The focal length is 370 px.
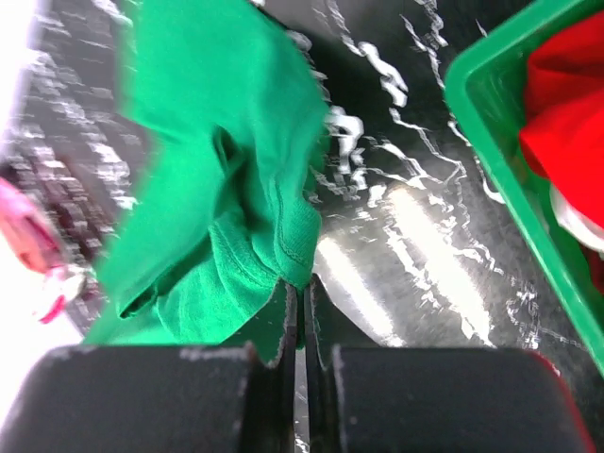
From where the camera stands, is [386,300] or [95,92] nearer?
[386,300]

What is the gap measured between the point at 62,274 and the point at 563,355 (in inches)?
29.88

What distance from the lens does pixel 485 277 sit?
29.9cm

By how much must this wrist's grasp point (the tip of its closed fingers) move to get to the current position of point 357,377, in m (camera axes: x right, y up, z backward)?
(0.006, 0.006, 0.117)

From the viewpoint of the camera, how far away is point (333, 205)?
348 mm

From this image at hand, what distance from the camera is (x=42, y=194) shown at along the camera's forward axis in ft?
2.21

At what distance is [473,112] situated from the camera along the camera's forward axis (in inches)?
7.89

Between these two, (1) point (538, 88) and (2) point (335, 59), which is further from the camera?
(2) point (335, 59)

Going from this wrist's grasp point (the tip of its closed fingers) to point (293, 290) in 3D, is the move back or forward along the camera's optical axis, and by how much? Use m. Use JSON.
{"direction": "back", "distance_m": 0.029}

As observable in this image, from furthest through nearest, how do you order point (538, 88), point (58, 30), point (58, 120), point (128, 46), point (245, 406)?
1. point (58, 120)
2. point (58, 30)
3. point (128, 46)
4. point (538, 88)
5. point (245, 406)

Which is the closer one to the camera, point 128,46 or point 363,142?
point 363,142

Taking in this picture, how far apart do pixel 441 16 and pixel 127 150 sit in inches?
15.91

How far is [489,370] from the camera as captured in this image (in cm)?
3.3

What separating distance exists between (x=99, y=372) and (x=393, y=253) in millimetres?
318

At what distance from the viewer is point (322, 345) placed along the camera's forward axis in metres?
0.08

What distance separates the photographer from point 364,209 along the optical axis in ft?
1.09

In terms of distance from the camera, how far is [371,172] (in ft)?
1.03

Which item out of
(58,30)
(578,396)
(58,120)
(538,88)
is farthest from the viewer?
(58,120)

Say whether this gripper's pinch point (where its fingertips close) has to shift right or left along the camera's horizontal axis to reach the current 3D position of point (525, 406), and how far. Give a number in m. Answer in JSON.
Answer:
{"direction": "right", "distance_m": 0.020}

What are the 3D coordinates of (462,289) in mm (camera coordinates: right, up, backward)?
(134, -50, -313)

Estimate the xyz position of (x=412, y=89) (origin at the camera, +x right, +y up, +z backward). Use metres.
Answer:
(0.079, 0.104, -0.272)

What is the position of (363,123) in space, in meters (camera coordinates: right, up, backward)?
(0.047, 0.088, -0.301)

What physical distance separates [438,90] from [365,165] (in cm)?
8.2

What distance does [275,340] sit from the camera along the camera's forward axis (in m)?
0.08

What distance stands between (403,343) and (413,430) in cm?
36.5

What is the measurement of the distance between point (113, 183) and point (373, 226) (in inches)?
15.68

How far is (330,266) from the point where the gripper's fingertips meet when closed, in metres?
0.23
